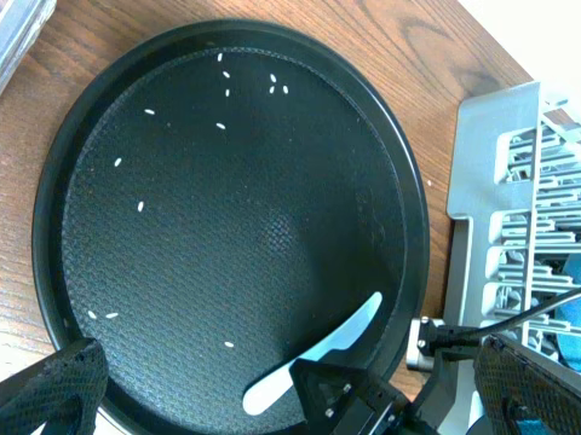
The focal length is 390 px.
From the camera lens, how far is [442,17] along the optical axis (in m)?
0.50

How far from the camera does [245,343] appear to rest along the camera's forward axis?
32.0cm

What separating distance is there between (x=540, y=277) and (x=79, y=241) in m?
0.51

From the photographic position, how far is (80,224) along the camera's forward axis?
26.1 cm

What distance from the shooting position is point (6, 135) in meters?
0.24

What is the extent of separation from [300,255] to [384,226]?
0.361ft

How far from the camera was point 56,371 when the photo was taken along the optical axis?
0.07 metres

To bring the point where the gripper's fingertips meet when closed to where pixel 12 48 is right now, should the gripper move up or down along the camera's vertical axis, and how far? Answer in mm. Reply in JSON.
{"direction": "up", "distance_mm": 128}

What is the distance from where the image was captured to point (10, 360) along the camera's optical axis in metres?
0.24

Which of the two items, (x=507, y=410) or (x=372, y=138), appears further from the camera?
(x=372, y=138)

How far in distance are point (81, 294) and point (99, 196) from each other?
6.6 cm

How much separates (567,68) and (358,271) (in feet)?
1.64

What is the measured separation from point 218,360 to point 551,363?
26.8cm

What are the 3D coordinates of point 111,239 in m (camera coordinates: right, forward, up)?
(-0.123, 0.271, -0.015)

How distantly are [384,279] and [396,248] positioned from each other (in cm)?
3.7

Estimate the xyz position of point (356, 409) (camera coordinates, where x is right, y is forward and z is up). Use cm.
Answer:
(4.3, 25.1, -12.3)

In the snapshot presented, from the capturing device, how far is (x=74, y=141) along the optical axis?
0.26 m

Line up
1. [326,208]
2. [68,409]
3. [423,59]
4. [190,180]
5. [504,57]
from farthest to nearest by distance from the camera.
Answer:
1. [504,57]
2. [423,59]
3. [326,208]
4. [190,180]
5. [68,409]

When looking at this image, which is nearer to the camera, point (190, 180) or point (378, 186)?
point (190, 180)

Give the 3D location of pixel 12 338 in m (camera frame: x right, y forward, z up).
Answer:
(-0.170, 0.239, -0.075)

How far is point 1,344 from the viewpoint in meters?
0.24

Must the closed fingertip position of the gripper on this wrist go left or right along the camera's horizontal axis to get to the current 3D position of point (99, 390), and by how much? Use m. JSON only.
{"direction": "left", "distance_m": 0.045}

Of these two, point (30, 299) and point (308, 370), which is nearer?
point (30, 299)

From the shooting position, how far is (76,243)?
0.26 m

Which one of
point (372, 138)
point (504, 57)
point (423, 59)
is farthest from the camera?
point (504, 57)

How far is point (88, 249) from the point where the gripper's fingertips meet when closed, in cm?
21.5

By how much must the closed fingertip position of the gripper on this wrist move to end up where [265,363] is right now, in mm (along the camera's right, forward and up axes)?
(-20, 233, -88)
